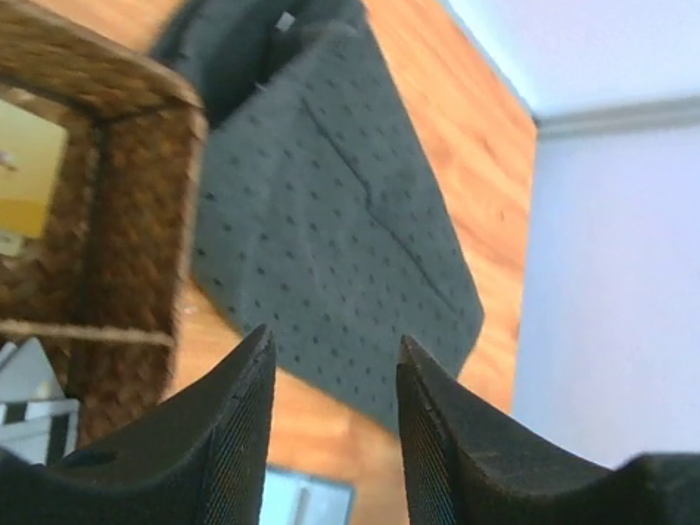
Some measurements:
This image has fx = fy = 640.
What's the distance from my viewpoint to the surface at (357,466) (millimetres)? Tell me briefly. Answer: The depth of the surface at (357,466) is 502 millimetres.
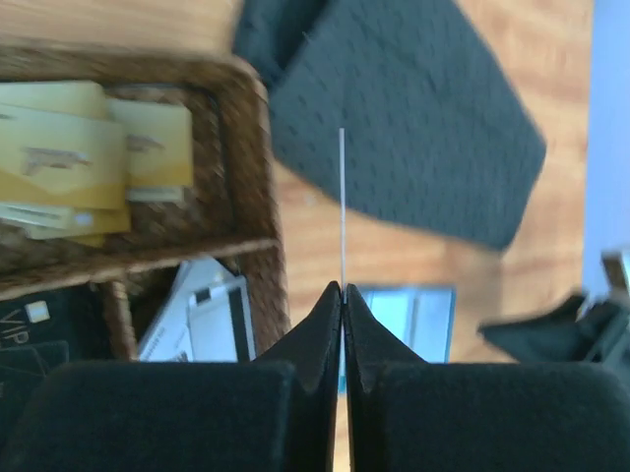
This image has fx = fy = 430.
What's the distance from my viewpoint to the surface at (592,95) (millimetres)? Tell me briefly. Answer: The depth of the surface at (592,95) is 663 millimetres.
